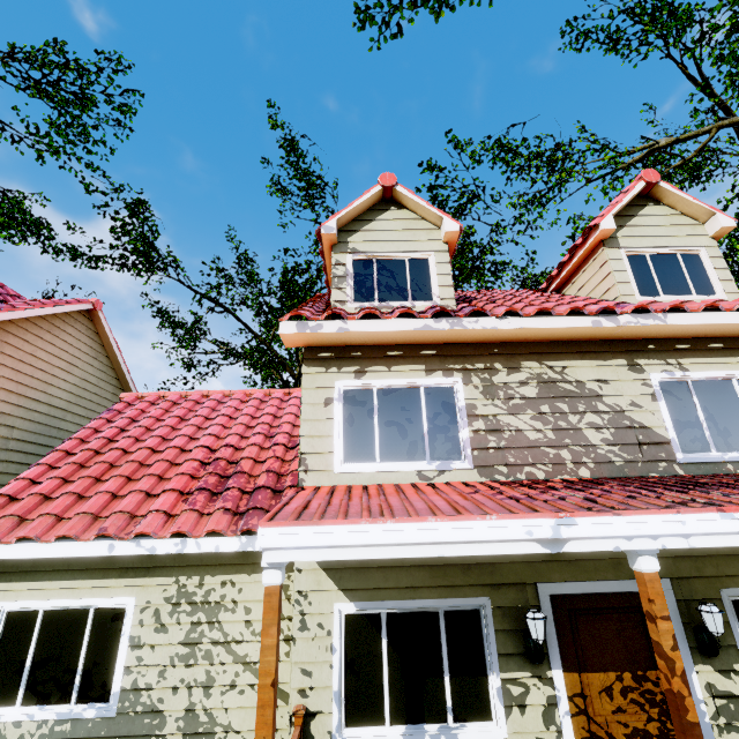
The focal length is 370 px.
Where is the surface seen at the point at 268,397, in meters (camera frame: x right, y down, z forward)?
(-2.59, 0.73, 9.48)

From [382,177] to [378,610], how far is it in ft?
23.0

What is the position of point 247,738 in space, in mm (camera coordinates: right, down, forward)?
(-1621, 4910, 4918)

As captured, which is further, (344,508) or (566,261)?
(566,261)

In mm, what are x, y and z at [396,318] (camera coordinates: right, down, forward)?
(456, -863, 6207)

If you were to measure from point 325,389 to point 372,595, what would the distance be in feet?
9.41

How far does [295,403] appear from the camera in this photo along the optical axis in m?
8.91

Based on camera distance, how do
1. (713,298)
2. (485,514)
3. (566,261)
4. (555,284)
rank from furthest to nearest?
(555,284), (566,261), (713,298), (485,514)

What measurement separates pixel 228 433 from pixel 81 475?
2543mm

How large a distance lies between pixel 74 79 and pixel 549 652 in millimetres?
32166

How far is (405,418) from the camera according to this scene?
5648mm

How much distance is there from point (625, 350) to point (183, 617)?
7.97 m

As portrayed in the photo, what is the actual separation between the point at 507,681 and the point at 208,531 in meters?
4.31

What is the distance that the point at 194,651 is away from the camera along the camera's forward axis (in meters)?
5.25

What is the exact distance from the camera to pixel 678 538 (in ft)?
10.6

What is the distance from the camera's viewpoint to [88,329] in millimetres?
10867

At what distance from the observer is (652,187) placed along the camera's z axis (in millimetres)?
7094

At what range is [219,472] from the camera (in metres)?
6.55

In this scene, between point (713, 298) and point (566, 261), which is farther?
point (566, 261)

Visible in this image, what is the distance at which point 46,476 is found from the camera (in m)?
6.63

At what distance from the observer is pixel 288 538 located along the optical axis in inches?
123

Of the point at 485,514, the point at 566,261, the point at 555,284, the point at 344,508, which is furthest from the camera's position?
the point at 555,284

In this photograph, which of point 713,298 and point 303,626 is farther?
point 713,298
